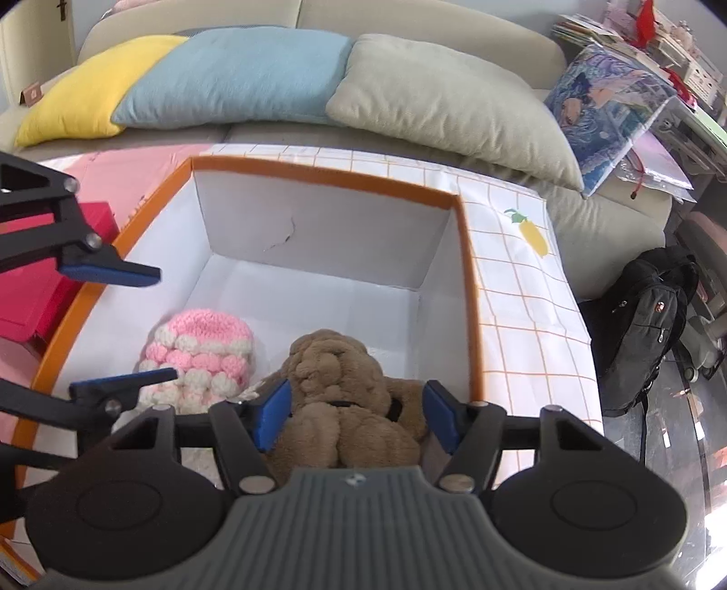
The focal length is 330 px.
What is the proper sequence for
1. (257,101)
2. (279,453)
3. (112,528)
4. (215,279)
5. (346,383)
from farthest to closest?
(257,101) > (215,279) > (346,383) > (279,453) > (112,528)

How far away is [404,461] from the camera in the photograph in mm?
157

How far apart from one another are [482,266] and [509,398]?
15.6 centimetres

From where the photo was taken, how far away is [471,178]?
0.46m

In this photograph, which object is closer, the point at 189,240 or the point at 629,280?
the point at 189,240

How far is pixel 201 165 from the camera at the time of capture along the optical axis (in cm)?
23.3

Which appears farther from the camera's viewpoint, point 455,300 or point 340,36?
point 340,36

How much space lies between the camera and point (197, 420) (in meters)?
0.08

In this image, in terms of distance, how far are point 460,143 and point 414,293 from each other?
308 millimetres

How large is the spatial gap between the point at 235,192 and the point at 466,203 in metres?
0.30

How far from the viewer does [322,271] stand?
0.32m

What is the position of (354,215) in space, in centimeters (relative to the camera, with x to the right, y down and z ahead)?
(-0.3, -7.1, 26.2)

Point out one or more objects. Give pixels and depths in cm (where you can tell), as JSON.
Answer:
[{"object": "brown plush dog", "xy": [336, 377], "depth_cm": 19.3}, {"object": "red box", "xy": [27, 295]}, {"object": "black backpack", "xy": [654, 318]}, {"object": "pink-and-white knitted hat", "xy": [200, 354], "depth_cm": 22.3}]

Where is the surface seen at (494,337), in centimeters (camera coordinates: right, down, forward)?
(12.9, 3.0, 30.6)

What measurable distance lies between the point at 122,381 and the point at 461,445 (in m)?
0.12

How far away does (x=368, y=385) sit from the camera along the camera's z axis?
0.20 m

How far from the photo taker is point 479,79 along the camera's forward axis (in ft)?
1.65

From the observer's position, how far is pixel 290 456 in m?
0.14
